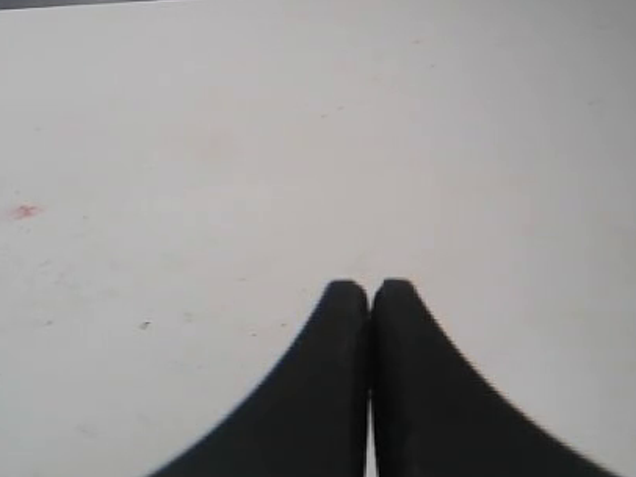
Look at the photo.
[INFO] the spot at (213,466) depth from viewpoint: 6.9cm.
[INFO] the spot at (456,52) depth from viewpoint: 55.5cm.
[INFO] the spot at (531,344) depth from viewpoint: 34.4cm.
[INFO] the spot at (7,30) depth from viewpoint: 63.6cm.
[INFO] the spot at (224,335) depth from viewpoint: 36.3cm.
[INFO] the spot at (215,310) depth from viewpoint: 37.6cm.
